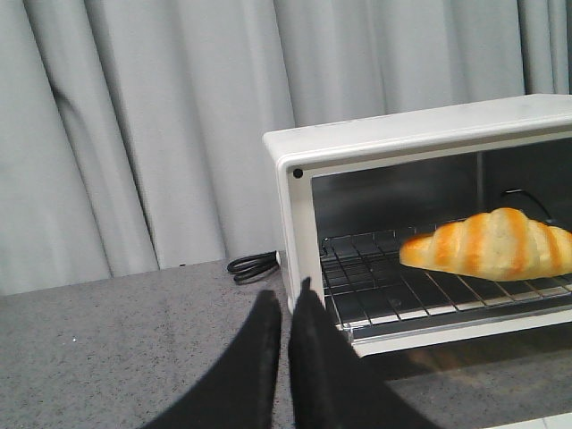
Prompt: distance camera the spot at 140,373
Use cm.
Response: 43.5 centimeters

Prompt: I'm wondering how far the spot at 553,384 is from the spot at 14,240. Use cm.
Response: 68.8 centimeters

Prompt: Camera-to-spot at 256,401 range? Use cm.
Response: 6.5 centimeters

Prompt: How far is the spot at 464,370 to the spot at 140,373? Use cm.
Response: 30.0 centimeters

